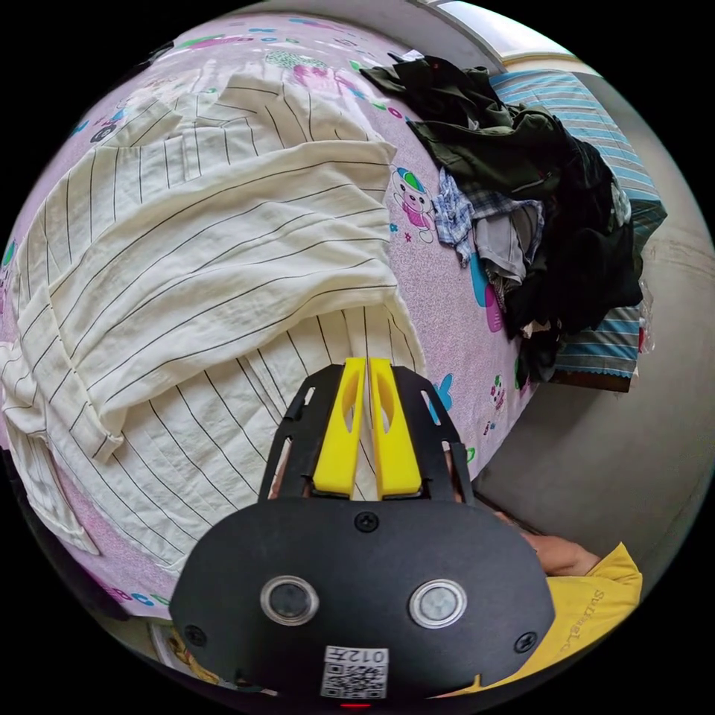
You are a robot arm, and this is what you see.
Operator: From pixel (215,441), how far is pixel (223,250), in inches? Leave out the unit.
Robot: 6.2
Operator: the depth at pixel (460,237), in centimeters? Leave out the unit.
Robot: 30.5
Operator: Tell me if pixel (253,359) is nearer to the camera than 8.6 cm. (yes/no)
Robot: No.
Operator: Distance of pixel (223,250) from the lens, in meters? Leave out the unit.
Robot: 0.129
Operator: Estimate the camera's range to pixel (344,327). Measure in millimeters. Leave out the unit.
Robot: 200
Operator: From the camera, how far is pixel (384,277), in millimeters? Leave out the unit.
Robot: 177
